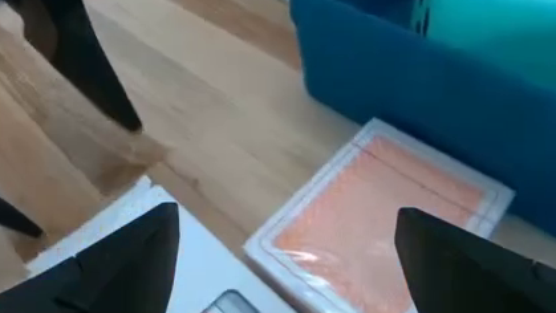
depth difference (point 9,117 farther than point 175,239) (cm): 13.5
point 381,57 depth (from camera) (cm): 18.4
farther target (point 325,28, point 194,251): point 325,28
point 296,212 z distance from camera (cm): 17.2
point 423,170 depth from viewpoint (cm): 18.5
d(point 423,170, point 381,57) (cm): 5.1
